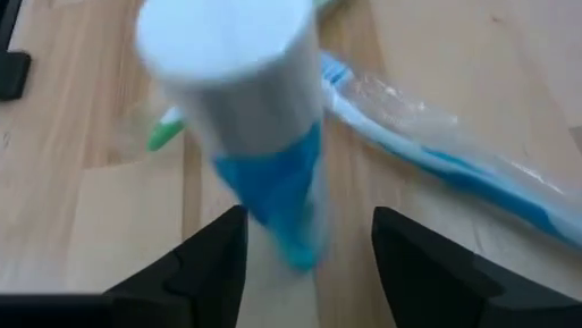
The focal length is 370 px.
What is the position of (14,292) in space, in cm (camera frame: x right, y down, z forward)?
(-10.0, 4.6, 12.8)

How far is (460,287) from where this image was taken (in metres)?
0.06

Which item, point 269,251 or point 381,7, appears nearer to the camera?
point 269,251

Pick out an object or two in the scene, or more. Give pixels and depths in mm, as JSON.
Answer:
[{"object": "blue-handled toothbrush", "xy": [480, 184], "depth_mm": 109}, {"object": "white cap", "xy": [243, 133], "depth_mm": 49}]

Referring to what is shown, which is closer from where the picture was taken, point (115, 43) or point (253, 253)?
point (253, 253)

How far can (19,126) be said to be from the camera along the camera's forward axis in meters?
0.16

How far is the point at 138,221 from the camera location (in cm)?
13.1

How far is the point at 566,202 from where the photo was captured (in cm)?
11.3

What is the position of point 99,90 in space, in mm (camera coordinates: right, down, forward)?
(-86, -33, 160)

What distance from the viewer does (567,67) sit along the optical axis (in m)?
0.13

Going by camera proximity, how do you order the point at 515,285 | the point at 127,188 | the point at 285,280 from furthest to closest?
the point at 127,188 → the point at 285,280 → the point at 515,285

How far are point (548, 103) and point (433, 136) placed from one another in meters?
0.04

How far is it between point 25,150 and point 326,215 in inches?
5.18

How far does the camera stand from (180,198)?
13.3 cm

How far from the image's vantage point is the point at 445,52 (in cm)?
14.1

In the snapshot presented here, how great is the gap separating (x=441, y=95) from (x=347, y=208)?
0.05 meters

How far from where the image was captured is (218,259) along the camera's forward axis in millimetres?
72

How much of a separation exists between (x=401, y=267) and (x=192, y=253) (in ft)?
0.16
